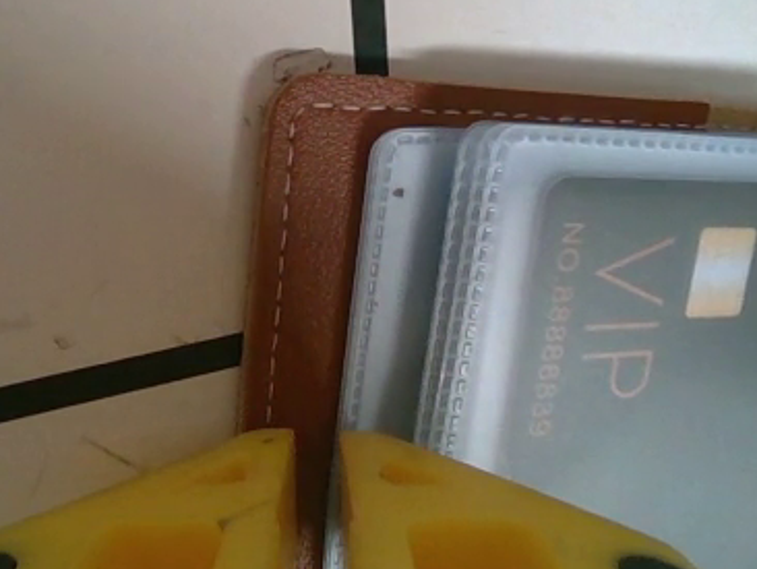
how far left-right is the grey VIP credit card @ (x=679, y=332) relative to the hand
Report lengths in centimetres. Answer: Right 4.3 centimetres.
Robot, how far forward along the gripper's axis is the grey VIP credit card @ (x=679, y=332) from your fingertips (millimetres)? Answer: Roughly 8 millimetres.
